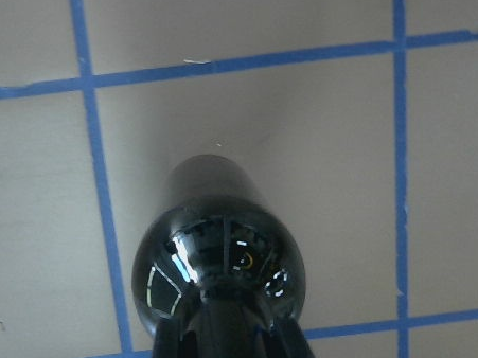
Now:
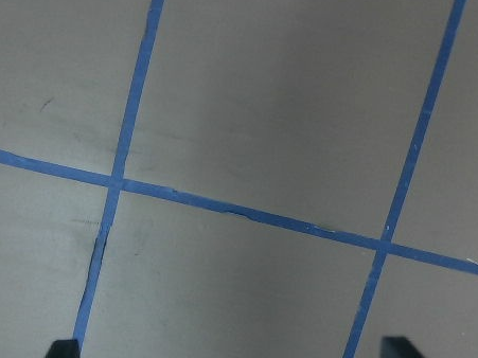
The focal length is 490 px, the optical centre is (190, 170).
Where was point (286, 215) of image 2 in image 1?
out of view
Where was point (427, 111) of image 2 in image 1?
out of view
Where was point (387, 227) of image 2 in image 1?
[81, 60]
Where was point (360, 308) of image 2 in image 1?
[96, 158]
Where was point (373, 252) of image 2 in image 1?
[79, 93]
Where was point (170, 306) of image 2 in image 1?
out of view
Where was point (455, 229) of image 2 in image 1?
[156, 33]
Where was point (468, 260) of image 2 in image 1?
[187, 62]
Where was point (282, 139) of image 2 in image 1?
out of view
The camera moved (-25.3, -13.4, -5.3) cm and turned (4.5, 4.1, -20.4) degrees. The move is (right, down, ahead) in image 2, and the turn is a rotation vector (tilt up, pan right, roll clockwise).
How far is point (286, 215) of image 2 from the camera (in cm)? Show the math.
Match in image 1: out of view, so can't triangulate
Depth ≈ 42.6 cm
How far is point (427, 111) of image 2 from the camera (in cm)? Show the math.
Match in image 1: out of view, so can't triangulate
Depth ≈ 41.6 cm
